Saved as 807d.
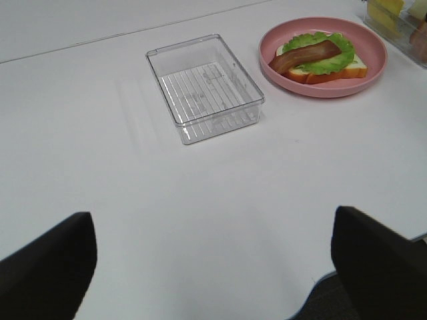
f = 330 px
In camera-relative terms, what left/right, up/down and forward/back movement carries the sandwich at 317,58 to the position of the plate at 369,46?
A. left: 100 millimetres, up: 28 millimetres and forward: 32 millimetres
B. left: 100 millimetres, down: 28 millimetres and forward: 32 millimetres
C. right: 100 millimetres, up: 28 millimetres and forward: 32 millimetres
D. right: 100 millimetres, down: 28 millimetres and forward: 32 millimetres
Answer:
C.
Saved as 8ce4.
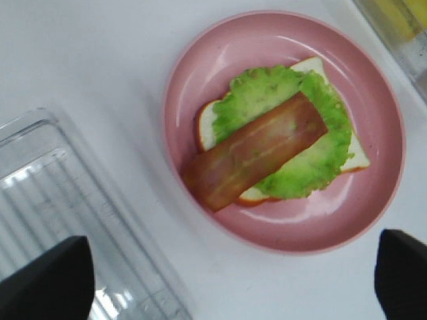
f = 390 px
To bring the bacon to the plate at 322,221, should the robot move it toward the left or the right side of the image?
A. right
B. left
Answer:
A.
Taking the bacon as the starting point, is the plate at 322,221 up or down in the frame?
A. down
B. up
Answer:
A.
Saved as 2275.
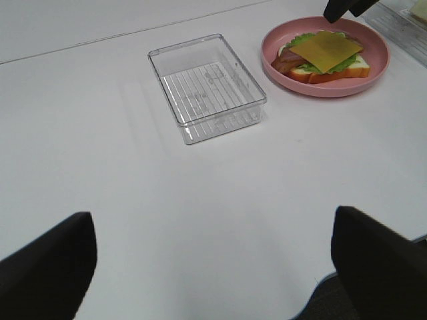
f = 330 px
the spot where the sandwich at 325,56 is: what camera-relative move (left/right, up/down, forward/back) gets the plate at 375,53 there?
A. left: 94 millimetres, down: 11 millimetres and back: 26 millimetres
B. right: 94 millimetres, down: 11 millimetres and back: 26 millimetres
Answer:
A.
